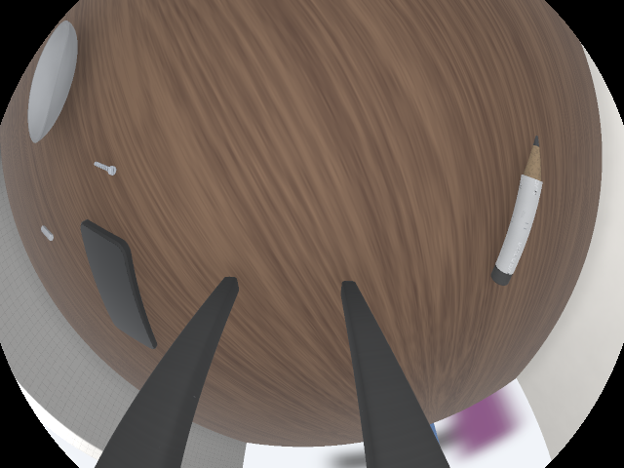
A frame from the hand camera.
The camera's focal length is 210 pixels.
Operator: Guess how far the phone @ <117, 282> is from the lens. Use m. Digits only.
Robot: 0.112
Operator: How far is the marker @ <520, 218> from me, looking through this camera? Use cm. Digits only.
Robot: 8.0
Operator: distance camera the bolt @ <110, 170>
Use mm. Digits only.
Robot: 78
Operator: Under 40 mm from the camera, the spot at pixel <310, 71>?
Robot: no
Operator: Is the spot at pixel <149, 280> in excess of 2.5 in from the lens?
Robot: yes
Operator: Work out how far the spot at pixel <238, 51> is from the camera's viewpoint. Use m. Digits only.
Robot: 0.062
